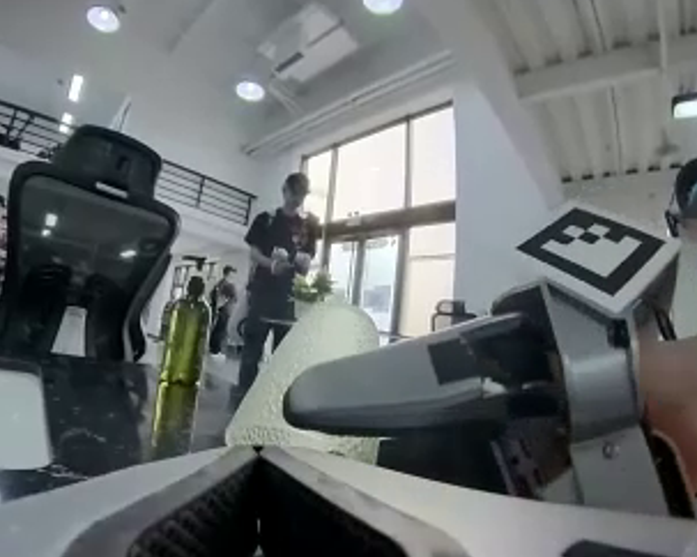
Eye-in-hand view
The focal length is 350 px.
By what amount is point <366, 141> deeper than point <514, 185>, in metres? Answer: approx. 1.66 m
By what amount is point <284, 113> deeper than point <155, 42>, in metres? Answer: approx. 1.39 m
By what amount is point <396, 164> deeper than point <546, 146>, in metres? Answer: approx. 2.20 m
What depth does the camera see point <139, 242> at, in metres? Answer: approx. 0.88 m
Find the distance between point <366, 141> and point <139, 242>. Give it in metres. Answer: approx. 5.12 m
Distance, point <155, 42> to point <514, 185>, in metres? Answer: approx. 5.46 m
